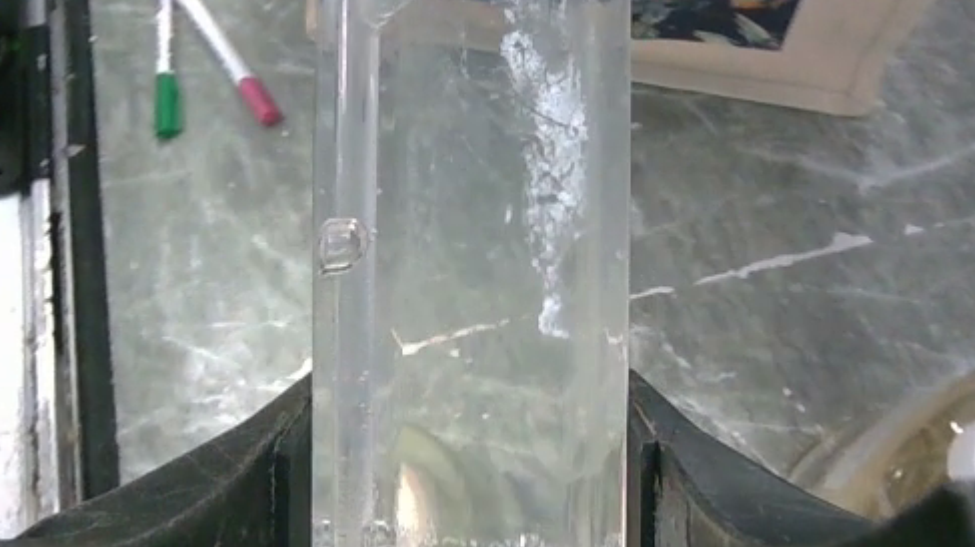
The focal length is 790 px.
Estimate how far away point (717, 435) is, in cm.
41.0
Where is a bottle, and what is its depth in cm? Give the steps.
Pixel: (469, 341)
Edges: (314, 264), (626, 266)
Apparent size = sqrt((626 - 314)^2 + (266 - 264)^2) = 312 px
Physical size ≈ 4.5 cm
Depth = focal length * physical size / apparent size = 790 * 4.5 / 312 = 11.4 cm
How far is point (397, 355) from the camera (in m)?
0.112
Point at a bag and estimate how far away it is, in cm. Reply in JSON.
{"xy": [789, 11], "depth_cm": 41.4}
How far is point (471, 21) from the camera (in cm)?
11.5
